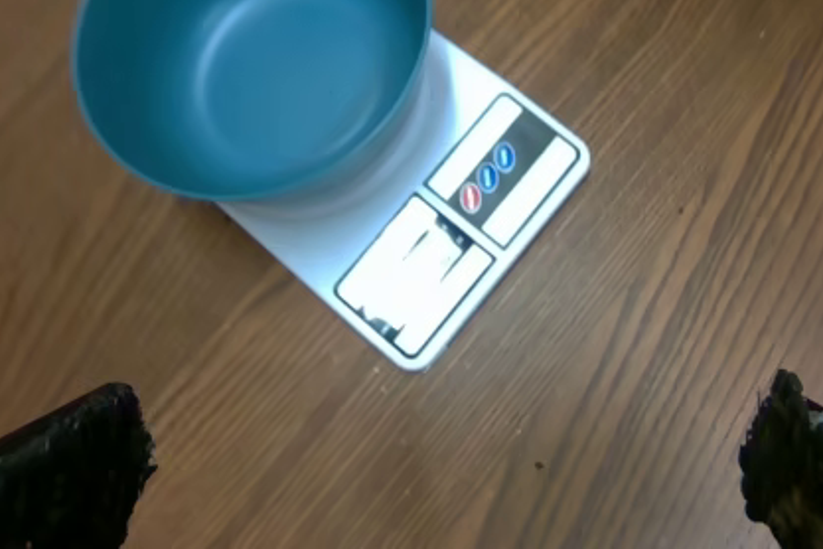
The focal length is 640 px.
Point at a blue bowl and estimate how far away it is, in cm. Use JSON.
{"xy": [251, 32], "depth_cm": 35.5}
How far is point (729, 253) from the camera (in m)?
0.335
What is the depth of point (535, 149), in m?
0.344
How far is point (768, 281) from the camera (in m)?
0.329
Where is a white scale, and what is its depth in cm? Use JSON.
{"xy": [401, 241], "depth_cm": 33.6}
